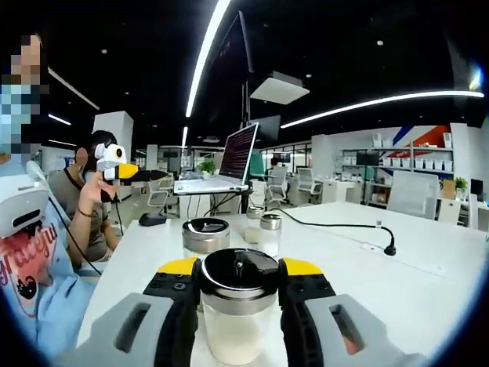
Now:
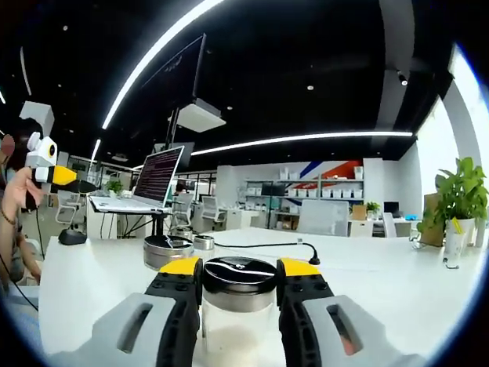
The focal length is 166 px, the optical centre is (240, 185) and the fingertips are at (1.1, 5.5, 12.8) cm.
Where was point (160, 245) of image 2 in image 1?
[198, 229]
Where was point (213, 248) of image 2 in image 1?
[279, 228]
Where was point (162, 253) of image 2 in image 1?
[195, 237]
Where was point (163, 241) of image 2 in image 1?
[202, 225]
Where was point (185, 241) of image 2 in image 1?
[222, 224]
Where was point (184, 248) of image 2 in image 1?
[216, 233]
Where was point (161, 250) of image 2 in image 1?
[194, 234]
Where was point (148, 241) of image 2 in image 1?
[191, 225]
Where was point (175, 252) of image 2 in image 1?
[207, 237]
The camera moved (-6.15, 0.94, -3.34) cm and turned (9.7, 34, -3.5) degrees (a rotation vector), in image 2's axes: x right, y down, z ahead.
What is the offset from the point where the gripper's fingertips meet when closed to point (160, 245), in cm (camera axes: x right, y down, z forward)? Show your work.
Match in image 1: (198, 229)
Lens distortion: large, but it mostly cancels out here
With the camera's turn undone = (198, 229) rotated by (-9.7, -34, 3.5) degrees = (36, 284)
Parallax in x = 36 - 160 = -124 px
Pixels from centre = 36 - 240 = -204 px
Depth = (focal length * move right - pixels from centre * move ahead) / parallax = (166 * (-6.15) - (-204) * (-3.34)) / (-124) = (-1020.9 - 681.36) / (-124) = -1702.26 / (-124) = 13.7 cm
Right of the camera ≈ -7.7 cm
Down from the camera ≈ 5.7 cm
From the fingertips = (right, down, depth) - fingertips = (-7.7, 5.7, 13.7) - (1.1, 5.5, 12.8) = (-8.8, 0.2, 0.9) cm
Between the fingers? no
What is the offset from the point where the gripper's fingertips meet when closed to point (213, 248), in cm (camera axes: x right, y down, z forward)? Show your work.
Match in image 1: (279, 228)
Lens distortion: too large to triangulate
Depth ≈ 33.4 cm
Right of the camera ≈ -5.8 cm
Down from the camera ≈ 13.7 cm
From the fingertips = (right, down, depth) - fingertips = (-5.8, 13.7, 33.4) - (1.1, 5.5, 12.8) = (-6.9, 8.2, 20.6) cm
Between the fingers? no
